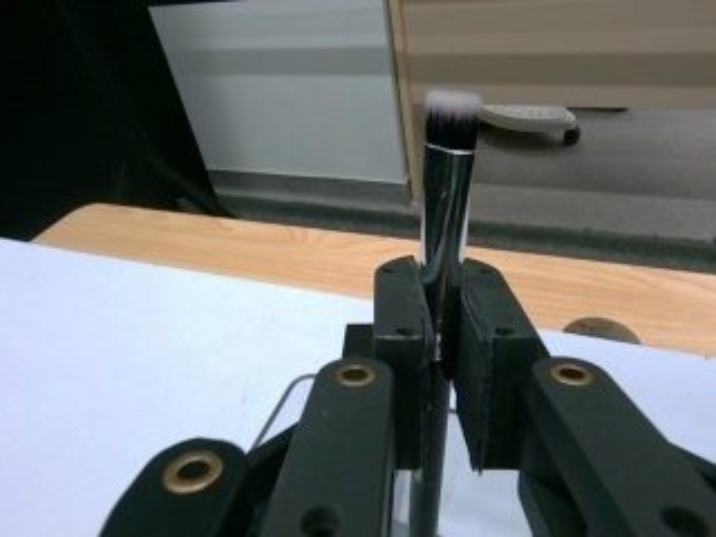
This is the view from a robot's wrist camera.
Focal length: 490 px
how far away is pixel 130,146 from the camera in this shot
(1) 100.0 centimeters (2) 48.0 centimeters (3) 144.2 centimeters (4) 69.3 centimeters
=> (3) 144.2 centimeters
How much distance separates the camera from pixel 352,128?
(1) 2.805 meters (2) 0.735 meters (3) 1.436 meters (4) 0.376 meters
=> (3) 1.436 meters
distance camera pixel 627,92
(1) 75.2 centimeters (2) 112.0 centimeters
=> (2) 112.0 centimeters
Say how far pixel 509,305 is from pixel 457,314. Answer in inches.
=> 0.4 inches
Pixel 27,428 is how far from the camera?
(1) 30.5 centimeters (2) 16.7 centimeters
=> (1) 30.5 centimeters
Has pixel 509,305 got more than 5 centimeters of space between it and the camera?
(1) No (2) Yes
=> (2) Yes
